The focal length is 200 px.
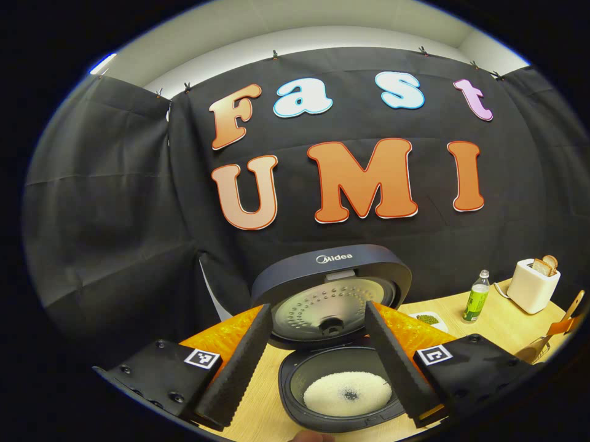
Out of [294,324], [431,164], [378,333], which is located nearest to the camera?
[378,333]

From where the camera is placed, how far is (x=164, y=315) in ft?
1.915

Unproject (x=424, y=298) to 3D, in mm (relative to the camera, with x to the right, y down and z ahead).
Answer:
(500, 345, 588)

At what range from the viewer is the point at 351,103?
565 millimetres

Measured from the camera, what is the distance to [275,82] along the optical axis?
640mm

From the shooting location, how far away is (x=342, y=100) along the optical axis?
0.575 meters

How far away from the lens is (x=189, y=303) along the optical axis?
2.499ft

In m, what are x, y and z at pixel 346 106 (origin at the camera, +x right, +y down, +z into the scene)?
(0.172, -0.466, 0.573)

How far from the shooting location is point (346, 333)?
292mm

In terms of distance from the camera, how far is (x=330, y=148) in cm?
59.9

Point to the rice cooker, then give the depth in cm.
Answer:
(343, 343), 29.8 cm

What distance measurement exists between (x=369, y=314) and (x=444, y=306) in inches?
26.52

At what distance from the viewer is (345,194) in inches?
24.21

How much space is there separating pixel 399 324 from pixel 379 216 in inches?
22.01

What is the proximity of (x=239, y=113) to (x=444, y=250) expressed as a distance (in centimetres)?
101.1

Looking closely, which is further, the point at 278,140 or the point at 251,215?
the point at 251,215

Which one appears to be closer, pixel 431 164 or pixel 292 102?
pixel 431 164

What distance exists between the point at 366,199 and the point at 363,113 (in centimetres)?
34.9
